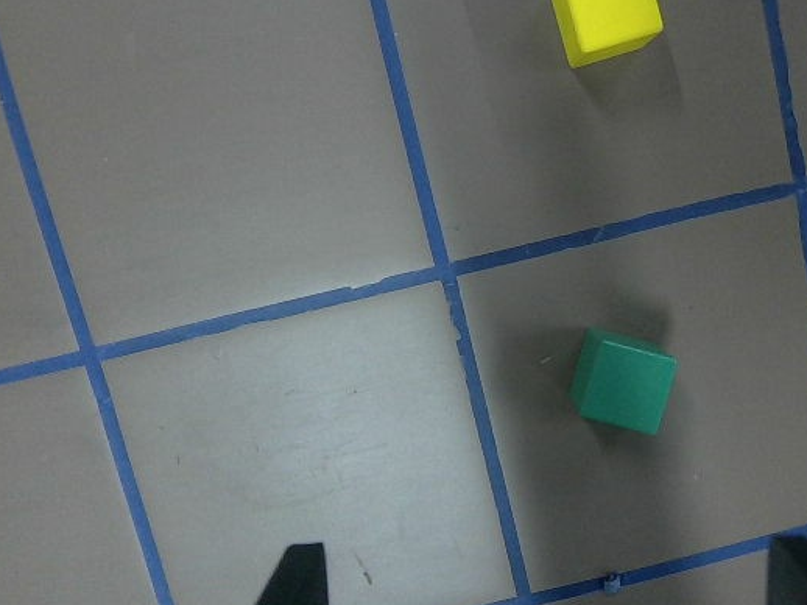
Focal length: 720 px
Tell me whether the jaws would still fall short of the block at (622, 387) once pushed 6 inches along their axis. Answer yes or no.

Yes.

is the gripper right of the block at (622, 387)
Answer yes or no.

No.

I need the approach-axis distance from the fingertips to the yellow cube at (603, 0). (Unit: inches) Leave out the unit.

10.8

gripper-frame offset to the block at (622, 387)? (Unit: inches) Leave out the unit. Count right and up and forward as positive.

[2.7, -1.2, 11.0]

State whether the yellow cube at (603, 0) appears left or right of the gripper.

right

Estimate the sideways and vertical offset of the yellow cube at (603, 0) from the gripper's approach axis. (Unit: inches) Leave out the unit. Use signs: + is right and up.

[2.1, 7.7]

